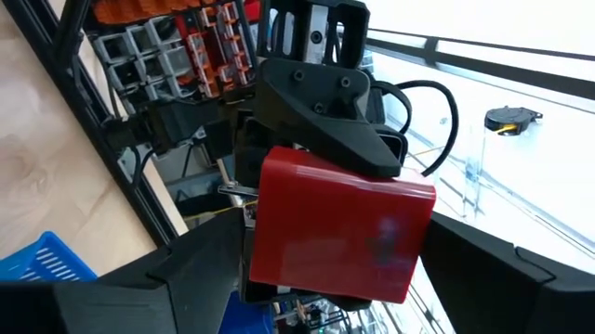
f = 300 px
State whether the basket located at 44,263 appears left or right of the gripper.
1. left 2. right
1
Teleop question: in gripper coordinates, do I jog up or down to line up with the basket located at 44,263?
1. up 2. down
2
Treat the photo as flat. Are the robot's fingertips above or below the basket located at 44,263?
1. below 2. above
2
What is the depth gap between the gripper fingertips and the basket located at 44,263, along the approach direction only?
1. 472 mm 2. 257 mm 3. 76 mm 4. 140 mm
4
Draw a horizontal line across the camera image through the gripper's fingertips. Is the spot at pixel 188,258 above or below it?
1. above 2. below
2
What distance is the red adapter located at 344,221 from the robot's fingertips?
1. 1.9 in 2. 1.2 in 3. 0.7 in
3
